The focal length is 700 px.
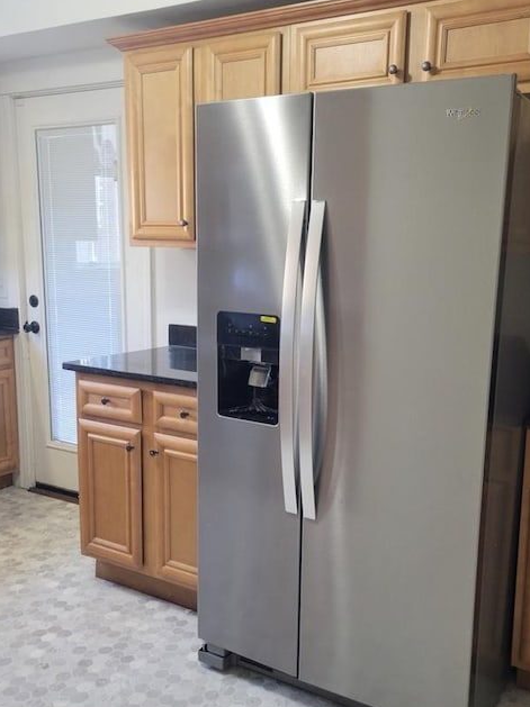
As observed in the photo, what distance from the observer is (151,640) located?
101 inches

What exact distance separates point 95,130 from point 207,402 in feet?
6.54

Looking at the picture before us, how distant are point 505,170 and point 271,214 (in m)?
0.67

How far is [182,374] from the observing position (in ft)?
8.94

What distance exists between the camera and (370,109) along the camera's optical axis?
6.10ft

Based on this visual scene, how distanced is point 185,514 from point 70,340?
1645mm

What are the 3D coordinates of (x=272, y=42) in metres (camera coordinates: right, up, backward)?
(0.03, 1.13, -2.61)

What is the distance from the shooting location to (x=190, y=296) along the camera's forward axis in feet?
11.2

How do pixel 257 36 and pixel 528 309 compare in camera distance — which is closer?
pixel 528 309

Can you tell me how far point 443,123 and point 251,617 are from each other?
160 centimetres

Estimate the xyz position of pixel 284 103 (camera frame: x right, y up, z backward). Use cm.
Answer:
(6, 70, -199)

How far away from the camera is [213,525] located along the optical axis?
2295mm

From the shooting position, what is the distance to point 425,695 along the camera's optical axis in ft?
6.34

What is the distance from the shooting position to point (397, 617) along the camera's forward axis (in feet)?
6.42

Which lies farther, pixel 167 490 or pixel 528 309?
pixel 167 490

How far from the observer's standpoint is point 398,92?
182 centimetres

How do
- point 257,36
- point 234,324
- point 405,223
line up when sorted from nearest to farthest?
point 405,223 → point 234,324 → point 257,36

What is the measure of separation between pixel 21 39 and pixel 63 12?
40 cm

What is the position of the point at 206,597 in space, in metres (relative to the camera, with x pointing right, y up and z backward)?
(-0.20, -0.84, -2.36)

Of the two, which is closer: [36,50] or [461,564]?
[461,564]

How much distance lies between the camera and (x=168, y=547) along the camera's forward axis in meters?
2.74

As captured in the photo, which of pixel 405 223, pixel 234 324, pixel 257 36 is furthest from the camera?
pixel 257 36

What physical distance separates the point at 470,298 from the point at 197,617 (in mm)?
1579
